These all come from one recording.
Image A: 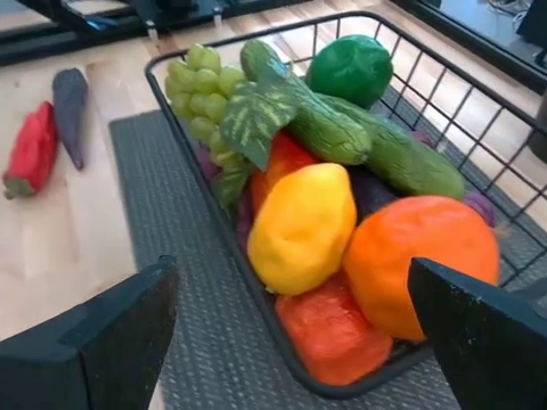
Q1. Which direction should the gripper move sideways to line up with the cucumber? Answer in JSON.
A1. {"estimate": "right"}

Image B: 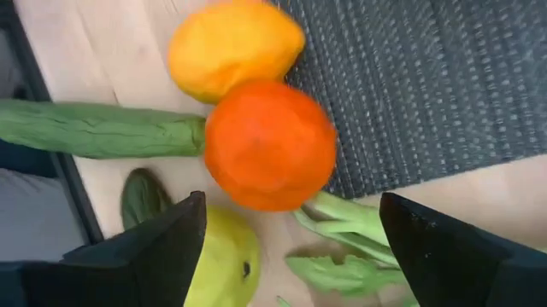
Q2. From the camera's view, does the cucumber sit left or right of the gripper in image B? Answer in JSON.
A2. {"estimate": "left"}

